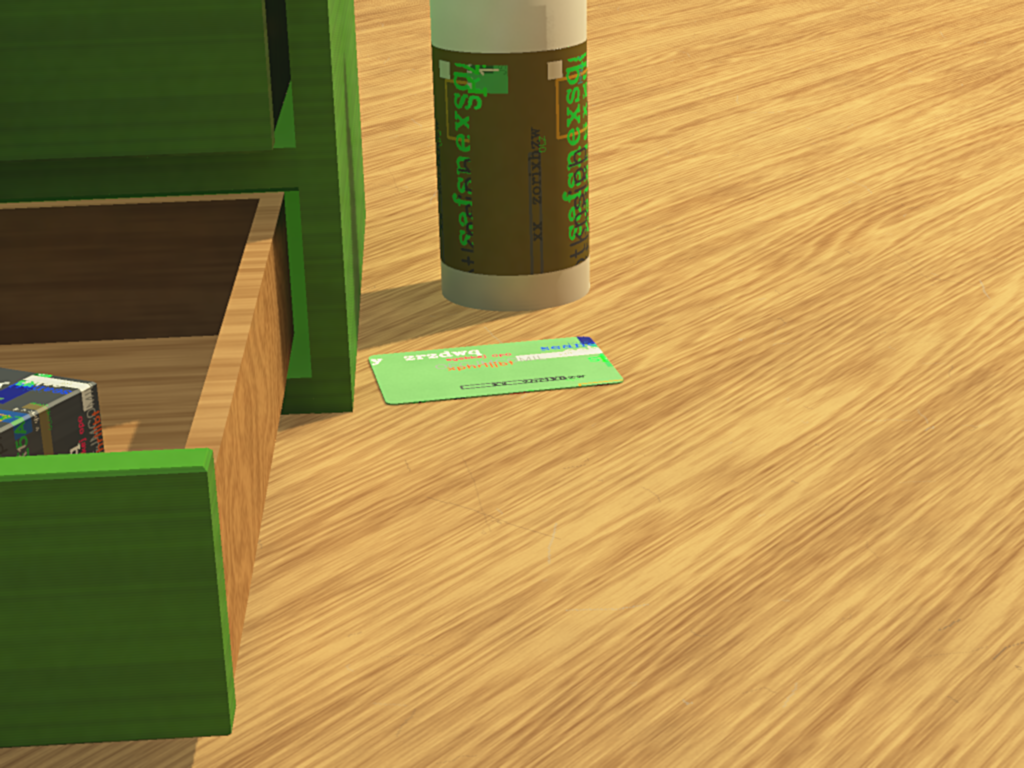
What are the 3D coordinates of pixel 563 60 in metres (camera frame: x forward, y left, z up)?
(0.690, -0.020, 0.126)

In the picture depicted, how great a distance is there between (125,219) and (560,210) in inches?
6.95

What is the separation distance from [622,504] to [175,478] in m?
0.198

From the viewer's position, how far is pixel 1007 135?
1001 millimetres

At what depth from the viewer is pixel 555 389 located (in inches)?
24.73

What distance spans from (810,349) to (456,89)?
0.562ft

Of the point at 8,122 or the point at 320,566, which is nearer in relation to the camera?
the point at 320,566

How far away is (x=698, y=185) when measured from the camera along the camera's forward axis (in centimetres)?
90.9

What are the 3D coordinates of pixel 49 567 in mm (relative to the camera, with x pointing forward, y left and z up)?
(369, 97, -38)

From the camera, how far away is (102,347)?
2.085 ft

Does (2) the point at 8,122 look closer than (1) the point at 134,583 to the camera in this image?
No

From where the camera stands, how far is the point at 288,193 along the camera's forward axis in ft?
2.822

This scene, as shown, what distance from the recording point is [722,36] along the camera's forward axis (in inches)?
53.46

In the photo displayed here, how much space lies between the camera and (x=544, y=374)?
0.642m

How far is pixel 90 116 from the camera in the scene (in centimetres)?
56.2

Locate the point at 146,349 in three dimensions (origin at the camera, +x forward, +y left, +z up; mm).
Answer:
(632, 131, 12)

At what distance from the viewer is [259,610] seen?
0.474m

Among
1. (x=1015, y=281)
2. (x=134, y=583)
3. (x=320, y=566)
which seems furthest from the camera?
(x=1015, y=281)

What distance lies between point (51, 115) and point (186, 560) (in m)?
0.239

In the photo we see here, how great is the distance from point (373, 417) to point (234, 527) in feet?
0.600

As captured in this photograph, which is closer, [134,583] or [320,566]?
[134,583]

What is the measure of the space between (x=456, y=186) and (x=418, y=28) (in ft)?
2.496

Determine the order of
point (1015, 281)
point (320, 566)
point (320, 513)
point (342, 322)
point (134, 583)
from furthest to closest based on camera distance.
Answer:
1. point (1015, 281)
2. point (342, 322)
3. point (320, 513)
4. point (320, 566)
5. point (134, 583)
